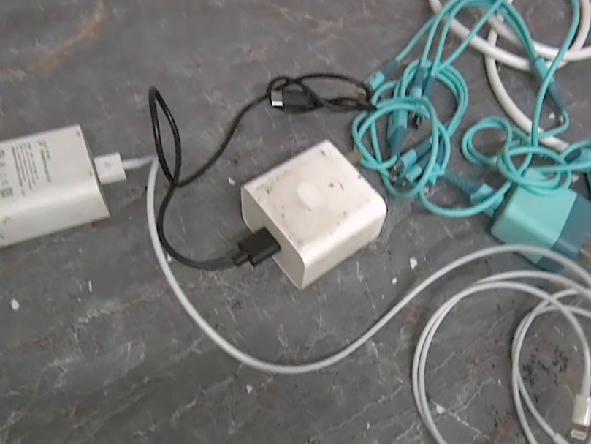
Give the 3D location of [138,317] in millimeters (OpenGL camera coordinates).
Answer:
(-76, -45, -247)

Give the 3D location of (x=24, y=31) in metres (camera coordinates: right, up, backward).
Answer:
(-0.172, 0.111, -0.352)

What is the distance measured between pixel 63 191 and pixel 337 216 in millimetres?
133

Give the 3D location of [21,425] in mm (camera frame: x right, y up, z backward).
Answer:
(-117, -83, -216)

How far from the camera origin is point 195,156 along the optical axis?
0.305 m

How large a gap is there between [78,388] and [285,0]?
29.5cm

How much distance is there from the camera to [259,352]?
0.240 meters

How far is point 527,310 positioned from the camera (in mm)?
261

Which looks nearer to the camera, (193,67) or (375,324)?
(375,324)

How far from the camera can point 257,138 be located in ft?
1.042

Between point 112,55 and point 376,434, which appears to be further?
point 112,55

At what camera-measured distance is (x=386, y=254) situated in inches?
10.87

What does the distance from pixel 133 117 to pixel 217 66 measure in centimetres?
6.7

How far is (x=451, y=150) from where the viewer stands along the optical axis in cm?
32.4

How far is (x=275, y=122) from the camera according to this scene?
1.069ft

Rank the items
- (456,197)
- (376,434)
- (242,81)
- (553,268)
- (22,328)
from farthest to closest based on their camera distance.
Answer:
1. (242,81)
2. (456,197)
3. (553,268)
4. (22,328)
5. (376,434)

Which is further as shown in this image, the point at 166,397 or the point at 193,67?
the point at 193,67

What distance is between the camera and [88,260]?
26.3cm

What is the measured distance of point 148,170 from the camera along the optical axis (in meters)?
0.298

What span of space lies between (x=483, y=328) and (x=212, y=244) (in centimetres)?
15.3

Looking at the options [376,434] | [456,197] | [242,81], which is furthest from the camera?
[242,81]

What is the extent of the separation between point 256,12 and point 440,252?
0.220 metres

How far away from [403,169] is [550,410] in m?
0.151
